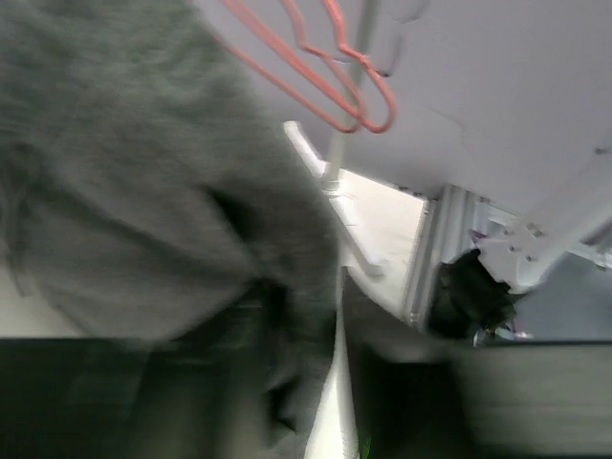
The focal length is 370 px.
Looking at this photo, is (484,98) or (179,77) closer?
(179,77)

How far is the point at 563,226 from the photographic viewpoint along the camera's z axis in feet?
1.10

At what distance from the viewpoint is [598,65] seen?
0.52 m

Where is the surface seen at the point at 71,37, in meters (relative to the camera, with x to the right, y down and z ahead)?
(-0.075, -0.063, 0.120)

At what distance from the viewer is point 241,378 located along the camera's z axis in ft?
0.22

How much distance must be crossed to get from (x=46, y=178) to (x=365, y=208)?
552mm

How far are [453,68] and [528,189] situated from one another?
0.883 feet

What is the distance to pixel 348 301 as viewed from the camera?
105 mm

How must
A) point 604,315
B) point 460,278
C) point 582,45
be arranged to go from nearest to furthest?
point 460,278 → point 582,45 → point 604,315

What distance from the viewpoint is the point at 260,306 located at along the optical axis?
101mm

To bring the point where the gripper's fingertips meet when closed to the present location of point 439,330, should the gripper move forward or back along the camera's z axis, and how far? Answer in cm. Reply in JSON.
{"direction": "forward", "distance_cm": 35.2}

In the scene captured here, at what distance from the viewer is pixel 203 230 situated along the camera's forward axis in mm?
125

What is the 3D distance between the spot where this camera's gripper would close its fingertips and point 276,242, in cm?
3.2

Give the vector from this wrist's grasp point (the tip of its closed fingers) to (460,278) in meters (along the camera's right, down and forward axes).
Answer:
(0.181, 0.037, 0.271)

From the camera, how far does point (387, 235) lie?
0.62 metres

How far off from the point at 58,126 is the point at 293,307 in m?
0.10

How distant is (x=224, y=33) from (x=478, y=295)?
641mm

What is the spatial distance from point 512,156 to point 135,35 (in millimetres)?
684

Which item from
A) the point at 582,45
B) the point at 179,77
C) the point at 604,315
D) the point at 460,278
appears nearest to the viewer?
the point at 179,77

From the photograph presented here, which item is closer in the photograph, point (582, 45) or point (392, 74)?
point (582, 45)

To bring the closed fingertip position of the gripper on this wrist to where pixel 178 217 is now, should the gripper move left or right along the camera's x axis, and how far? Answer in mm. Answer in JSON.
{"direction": "left", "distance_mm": 41}

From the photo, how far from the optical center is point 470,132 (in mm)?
650

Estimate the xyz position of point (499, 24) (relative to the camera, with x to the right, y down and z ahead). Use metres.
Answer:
(0.286, -0.299, 0.529)

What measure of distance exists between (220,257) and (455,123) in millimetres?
633

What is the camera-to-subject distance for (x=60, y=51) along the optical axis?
0.12 meters

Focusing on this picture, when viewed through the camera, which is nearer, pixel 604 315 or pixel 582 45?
pixel 582 45

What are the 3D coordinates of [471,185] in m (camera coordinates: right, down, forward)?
(0.328, -0.089, 0.716)
